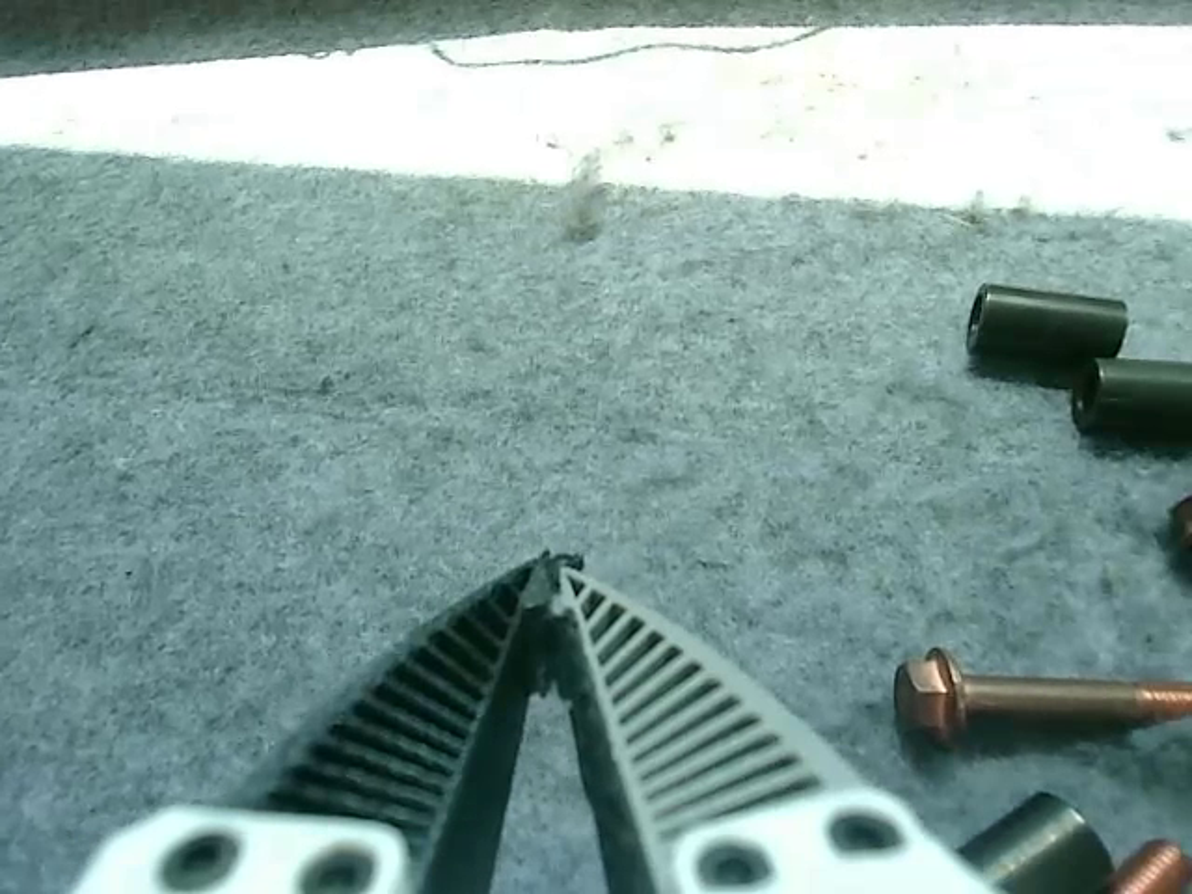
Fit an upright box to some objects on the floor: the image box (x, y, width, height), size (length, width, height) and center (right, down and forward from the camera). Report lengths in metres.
1. black cylindrical tube: [967, 283, 162, 82]; [0.036, 0.014, 0.016]; [0.116, -0.029, 0.221] m

